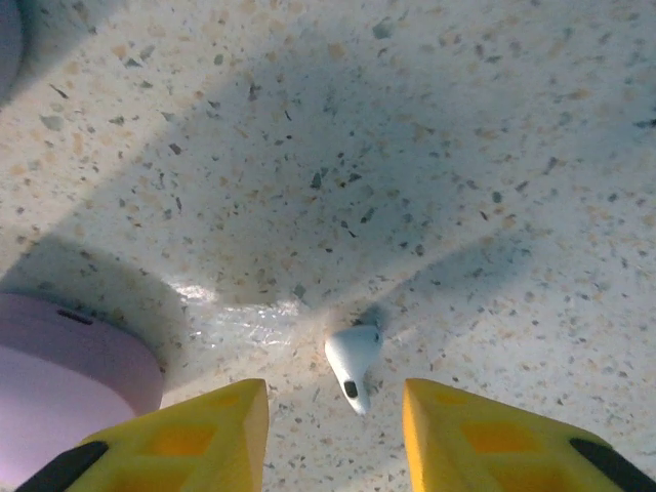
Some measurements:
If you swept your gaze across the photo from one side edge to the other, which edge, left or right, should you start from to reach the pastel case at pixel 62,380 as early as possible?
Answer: left
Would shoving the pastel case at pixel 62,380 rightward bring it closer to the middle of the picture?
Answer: yes
